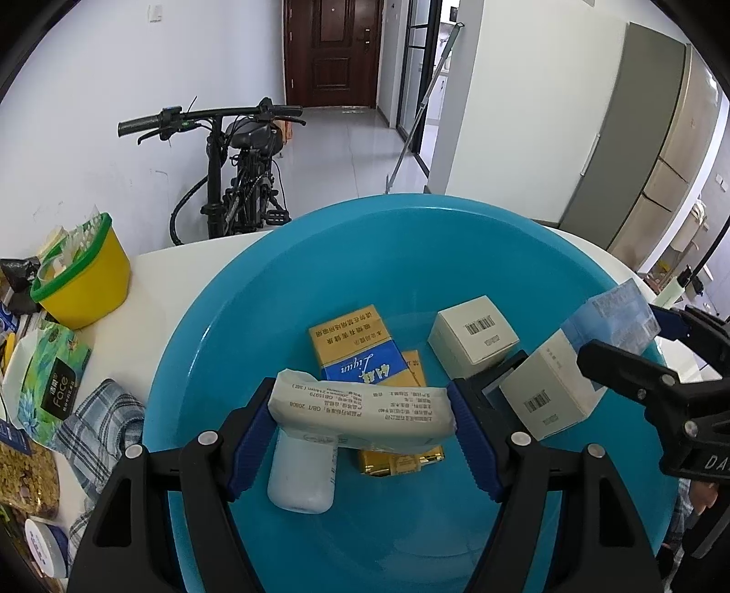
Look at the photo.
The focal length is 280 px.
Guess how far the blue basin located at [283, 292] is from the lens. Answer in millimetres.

178 millimetres or so.

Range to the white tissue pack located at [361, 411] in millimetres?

100 millimetres or so.

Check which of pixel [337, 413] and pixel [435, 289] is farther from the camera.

That would be pixel [435, 289].

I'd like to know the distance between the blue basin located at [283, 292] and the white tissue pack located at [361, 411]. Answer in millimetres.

Straight line: 105 millimetres.

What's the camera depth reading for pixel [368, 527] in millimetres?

I'd estimate 146 millimetres.

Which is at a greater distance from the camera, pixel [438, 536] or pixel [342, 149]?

Probably pixel [342, 149].

